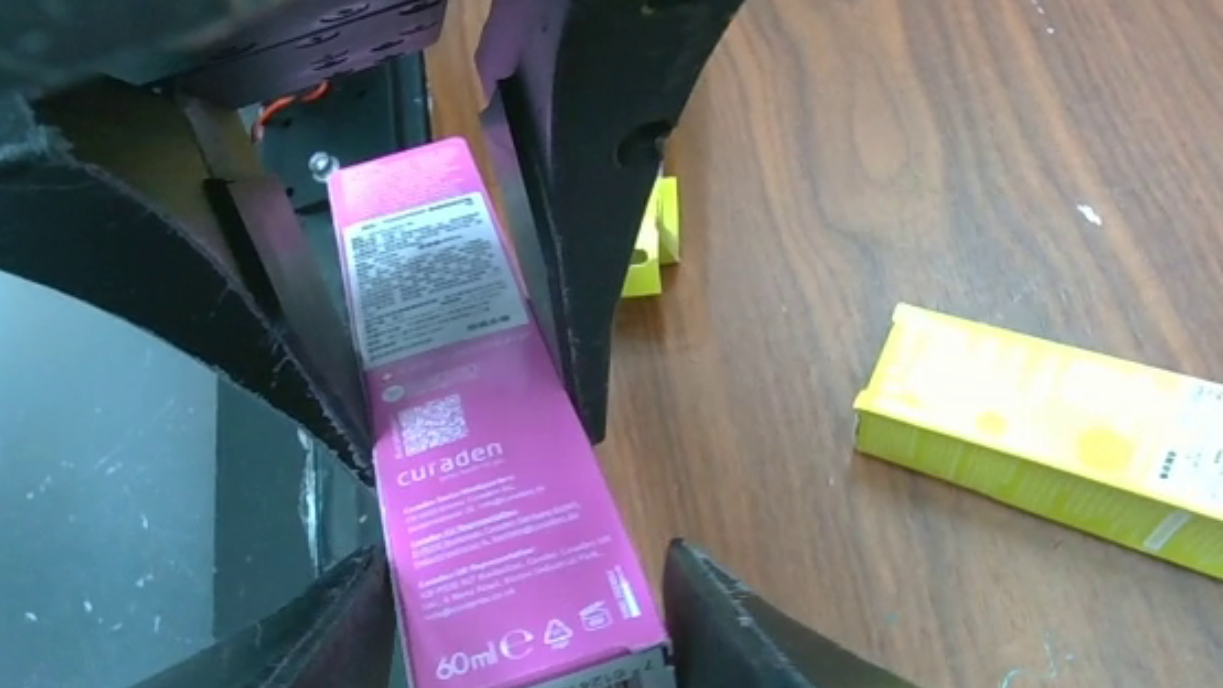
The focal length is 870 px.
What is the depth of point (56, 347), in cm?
43.0
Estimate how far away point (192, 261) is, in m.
0.10
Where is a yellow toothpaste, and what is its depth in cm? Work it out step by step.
Location: (1102, 444)
Edge pixels: (1031, 510), (1084, 351)
Size in pixels = √((1084 - 1031)² + (510 - 351)²) = 168 px
Actual size ≈ 4.7 cm
Distance from the camera = focal length × actual size / size in pixels = 870 × 4.7 / 168 = 24.3 cm
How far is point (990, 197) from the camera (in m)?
0.29
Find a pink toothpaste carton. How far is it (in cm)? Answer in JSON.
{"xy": [534, 640], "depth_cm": 12.4}
